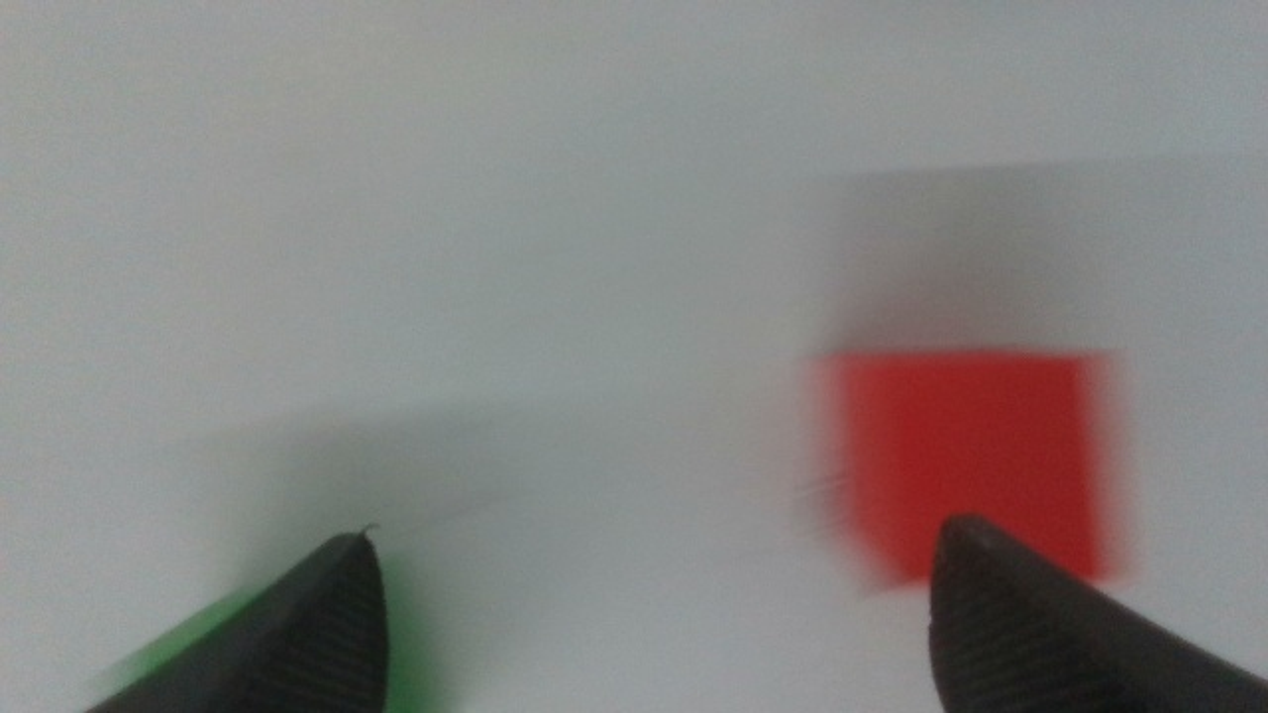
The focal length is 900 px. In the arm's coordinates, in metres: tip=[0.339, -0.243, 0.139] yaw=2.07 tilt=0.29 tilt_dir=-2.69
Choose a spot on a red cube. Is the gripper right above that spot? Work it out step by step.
Red cube: pixel (971, 466)
Going straight down, the gripper lands at: (644, 436)
Error right in the picture ≈ 0.066 m
Error up in the picture ≈ 0.002 m
Picture right, in the arm's axes = (cos(yaw), sin(yaw)) = (cos(2.07), sin(2.07)) = (-0.479, 0.878)
Picture up, in the arm's axes = (-sin(yaw), cos(yaw)) = (-0.878, -0.479)
Move = error right * picture right + error up * picture up = 0.066 * (-0.479, 0.878) + 0.002 * (-0.878, -0.479) = (-0.033, 0.057) m
Goal = tip + move = (0.339, -0.243) + (-0.033, 0.057) = (0.306, -0.186) m
Length of the move = sqrt((-0.033)^2 + 0.057^2) = 0.066 m
Lined up (within 0.02 m)? 0.066 >= 0.02, so no
